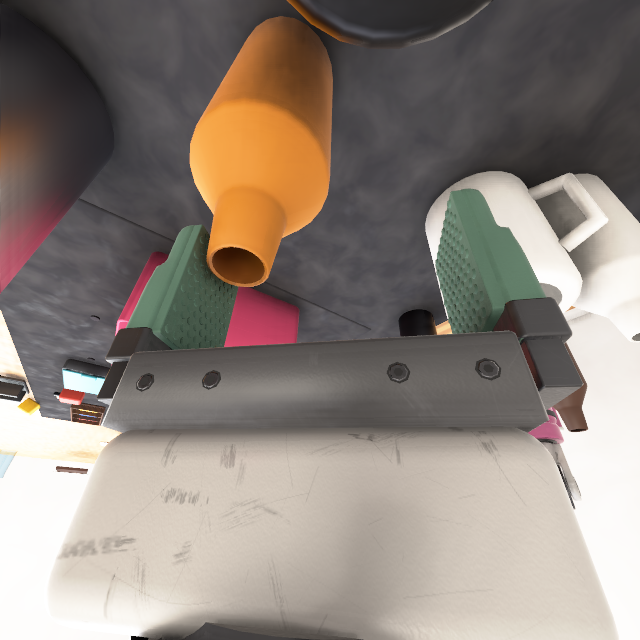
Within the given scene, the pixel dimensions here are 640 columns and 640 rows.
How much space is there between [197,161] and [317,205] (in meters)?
0.059

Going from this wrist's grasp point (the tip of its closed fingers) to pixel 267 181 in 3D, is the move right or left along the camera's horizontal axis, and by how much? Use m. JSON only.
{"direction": "left", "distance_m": 0.024}

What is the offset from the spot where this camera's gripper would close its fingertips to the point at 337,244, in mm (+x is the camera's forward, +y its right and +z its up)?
(236, 19, 61)

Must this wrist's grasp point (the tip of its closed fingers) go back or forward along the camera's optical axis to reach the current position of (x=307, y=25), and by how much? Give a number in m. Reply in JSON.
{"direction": "forward", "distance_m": 0.071}

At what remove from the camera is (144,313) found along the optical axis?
95 mm

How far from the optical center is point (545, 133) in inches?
9.95

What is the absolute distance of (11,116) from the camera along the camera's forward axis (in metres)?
0.176

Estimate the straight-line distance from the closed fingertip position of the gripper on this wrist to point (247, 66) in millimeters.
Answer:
102

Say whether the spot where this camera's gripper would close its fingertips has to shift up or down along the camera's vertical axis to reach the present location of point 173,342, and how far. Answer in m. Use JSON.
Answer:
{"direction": "down", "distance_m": 0.040}

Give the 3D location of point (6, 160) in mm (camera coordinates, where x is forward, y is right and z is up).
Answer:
(171, -182, 93)

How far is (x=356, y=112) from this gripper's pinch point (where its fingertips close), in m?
0.185

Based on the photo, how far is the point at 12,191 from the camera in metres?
0.174

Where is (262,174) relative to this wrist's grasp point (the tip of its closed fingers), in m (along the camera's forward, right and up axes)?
(-0.006, -0.026, 0.028)

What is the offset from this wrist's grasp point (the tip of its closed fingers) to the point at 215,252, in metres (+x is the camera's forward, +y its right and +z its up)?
(-0.007, -0.045, -0.005)

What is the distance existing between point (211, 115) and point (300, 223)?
0.058 metres

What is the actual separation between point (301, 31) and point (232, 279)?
0.179 meters

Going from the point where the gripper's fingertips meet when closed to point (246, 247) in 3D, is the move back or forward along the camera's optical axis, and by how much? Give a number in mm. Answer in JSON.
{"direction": "back", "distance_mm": 20}

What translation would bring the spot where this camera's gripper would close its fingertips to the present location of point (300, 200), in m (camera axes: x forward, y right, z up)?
(0.008, -0.011, 0.023)

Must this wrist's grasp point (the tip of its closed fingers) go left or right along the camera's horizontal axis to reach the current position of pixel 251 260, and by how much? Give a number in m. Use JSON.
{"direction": "left", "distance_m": 0.034}

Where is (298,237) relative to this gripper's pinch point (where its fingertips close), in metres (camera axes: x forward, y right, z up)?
(0.229, -0.029, 0.068)
